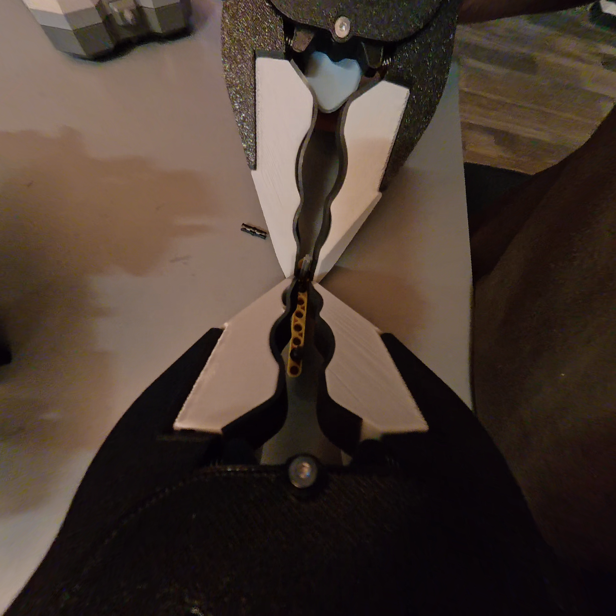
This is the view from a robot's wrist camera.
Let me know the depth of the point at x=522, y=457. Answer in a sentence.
The estimated depth of the point at x=522, y=457 from the camera is 11.9 cm.

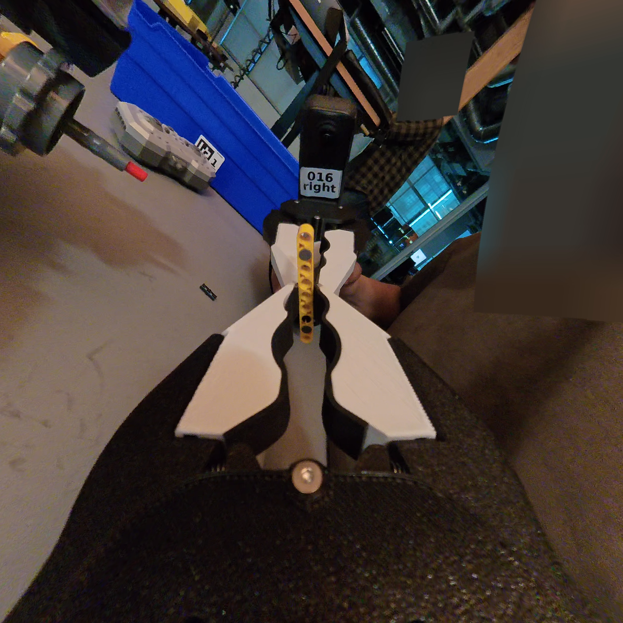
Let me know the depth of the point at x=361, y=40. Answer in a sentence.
The estimated depth of the point at x=361, y=40 from the camera is 448.4 cm.

